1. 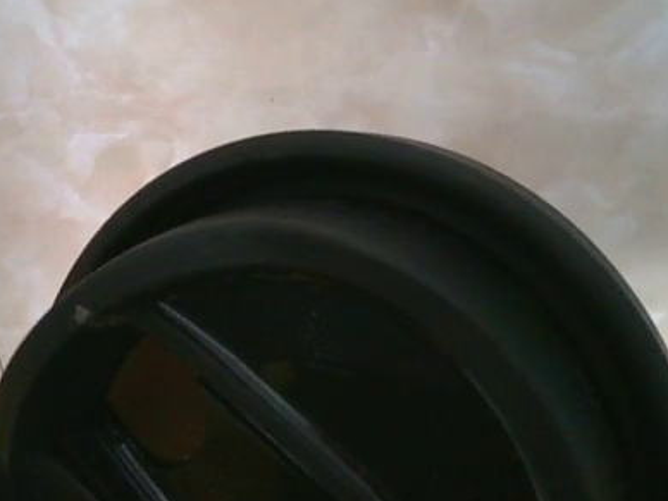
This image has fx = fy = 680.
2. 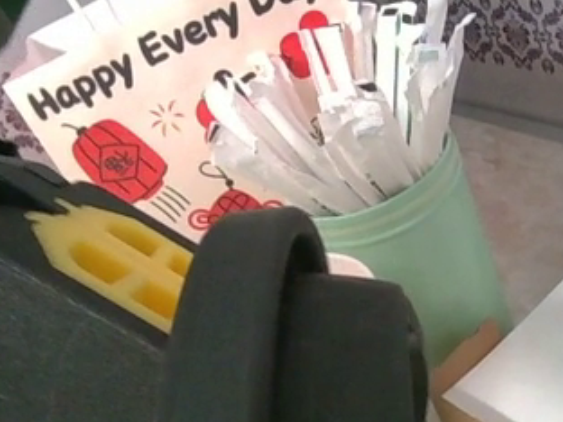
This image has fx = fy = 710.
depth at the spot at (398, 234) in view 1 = 7.5 centimetres.
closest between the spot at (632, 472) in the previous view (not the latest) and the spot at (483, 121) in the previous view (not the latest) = The spot at (632, 472) in the previous view (not the latest).
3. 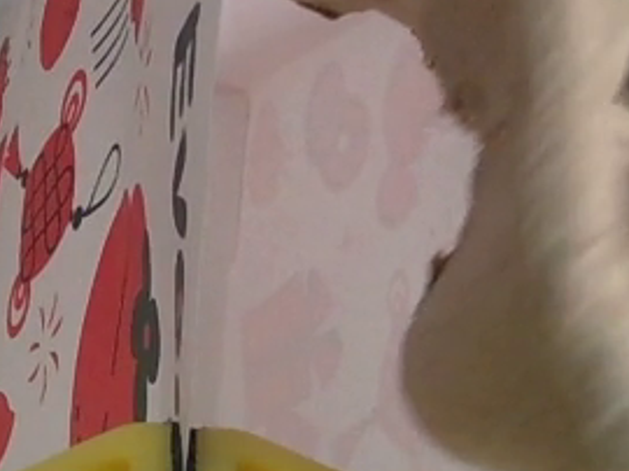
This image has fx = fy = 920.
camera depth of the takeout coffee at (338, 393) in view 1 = 7.9 centimetres.
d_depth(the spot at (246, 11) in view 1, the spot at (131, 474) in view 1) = 11.4 centimetres.
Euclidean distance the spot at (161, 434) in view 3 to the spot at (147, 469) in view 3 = 0.7 centimetres.
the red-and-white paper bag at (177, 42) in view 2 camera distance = 44.0 centimetres.
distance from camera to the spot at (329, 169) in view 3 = 35.1 centimetres.
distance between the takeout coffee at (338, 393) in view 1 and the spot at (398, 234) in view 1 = 2.0 centimetres.
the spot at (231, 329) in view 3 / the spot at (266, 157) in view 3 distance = 6.7 centimetres.
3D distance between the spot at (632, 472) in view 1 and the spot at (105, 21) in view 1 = 20.5 centimetres.
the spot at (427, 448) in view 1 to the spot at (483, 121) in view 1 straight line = 12.7 centimetres.
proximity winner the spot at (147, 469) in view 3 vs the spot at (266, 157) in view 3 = The spot at (147, 469) in view 3.
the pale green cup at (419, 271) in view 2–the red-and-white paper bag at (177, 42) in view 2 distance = 19.7 centimetres.
